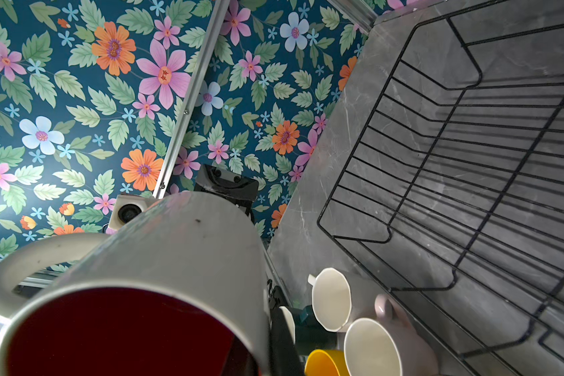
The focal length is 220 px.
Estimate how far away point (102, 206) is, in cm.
67.3
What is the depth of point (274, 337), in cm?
7.3
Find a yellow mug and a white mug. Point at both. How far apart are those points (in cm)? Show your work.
Yellow mug: pixel (326, 368), depth ≈ 37.2 cm
White mug: pixel (339, 293), depth ≈ 36.4 cm
Difference in the image plane ≈ 12.1 cm
Depth difference = 37.2 - 36.4 = 0.8 cm
Straight-line distance = sqrt(difference in the image plane^2 + depth difference^2) = sqrt(12.1^2 + 0.8^2) = 12.1 cm
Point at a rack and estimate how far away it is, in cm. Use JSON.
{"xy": [445, 201], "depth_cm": 33.8}
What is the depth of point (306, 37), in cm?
62.8
